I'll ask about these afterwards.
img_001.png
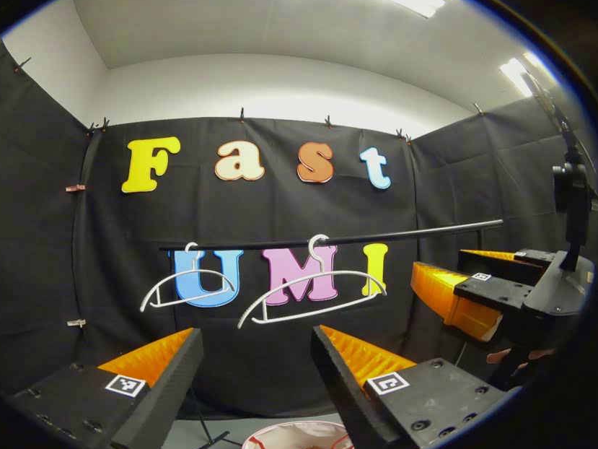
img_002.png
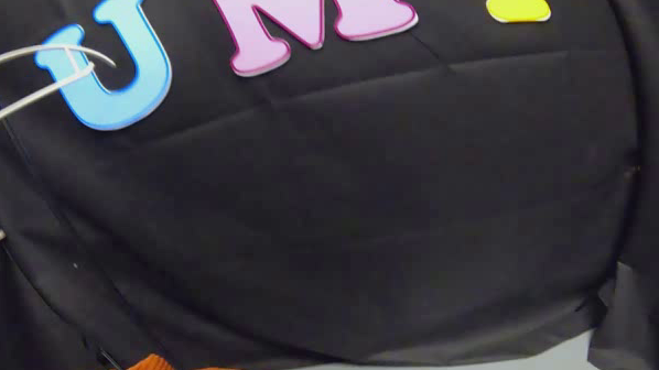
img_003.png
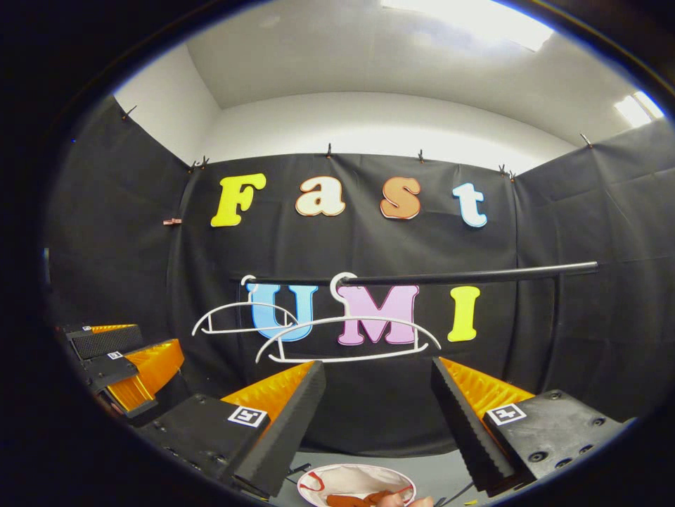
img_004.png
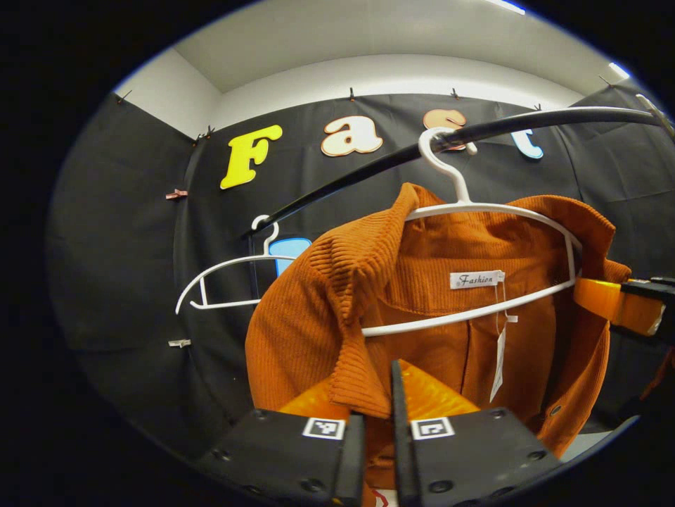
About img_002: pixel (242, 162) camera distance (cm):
64.5
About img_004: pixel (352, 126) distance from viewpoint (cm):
81.4
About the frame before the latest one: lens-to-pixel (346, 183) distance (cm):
104.9
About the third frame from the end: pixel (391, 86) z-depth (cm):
58.9
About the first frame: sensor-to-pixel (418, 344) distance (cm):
112.4
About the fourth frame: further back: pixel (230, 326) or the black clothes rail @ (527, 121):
pixel (230, 326)
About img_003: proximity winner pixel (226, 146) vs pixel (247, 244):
pixel (247, 244)
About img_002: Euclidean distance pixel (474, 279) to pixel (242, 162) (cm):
59.9
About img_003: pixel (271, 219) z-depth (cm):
99.8
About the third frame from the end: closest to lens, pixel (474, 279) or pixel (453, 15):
pixel (453, 15)
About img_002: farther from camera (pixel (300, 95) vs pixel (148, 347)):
pixel (148, 347)
